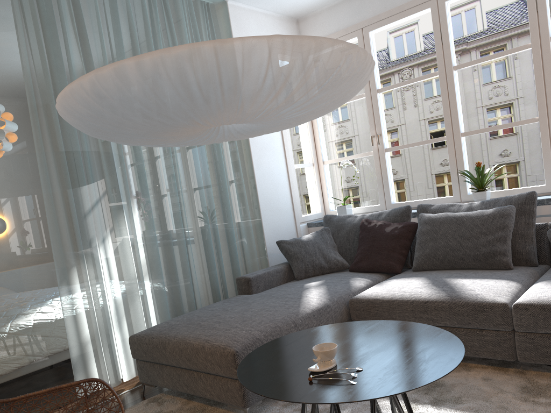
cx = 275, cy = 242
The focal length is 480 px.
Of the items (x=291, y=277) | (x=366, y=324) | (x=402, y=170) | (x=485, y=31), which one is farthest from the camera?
(x=402, y=170)

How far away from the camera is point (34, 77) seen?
9.13 feet

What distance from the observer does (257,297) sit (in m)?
3.28

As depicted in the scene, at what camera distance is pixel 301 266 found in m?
3.72

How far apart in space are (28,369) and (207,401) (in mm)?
1019

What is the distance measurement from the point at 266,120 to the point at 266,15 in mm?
2703

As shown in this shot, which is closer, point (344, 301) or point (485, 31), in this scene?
point (344, 301)

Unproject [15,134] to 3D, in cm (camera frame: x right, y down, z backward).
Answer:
(-147, -61, -269)

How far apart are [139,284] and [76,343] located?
1.83ft

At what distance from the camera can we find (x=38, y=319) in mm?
2725

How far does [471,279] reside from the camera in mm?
2823

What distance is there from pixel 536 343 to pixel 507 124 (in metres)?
1.98

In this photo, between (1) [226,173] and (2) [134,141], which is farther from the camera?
(1) [226,173]

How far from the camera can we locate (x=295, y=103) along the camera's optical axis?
198 centimetres

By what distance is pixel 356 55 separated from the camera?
1.87 m

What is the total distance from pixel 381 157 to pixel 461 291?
6.56ft

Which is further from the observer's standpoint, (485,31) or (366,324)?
(485,31)

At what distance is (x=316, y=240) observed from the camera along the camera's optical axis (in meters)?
3.89

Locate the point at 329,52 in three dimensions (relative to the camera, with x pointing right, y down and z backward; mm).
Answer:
(197, -697, -1747)

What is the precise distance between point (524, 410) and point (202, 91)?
190 cm

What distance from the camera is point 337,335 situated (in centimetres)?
205

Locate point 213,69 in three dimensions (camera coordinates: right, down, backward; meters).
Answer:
(-0.21, -0.59, -1.62)

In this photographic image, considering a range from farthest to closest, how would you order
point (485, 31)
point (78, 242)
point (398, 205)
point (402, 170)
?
1. point (402, 170)
2. point (485, 31)
3. point (398, 205)
4. point (78, 242)
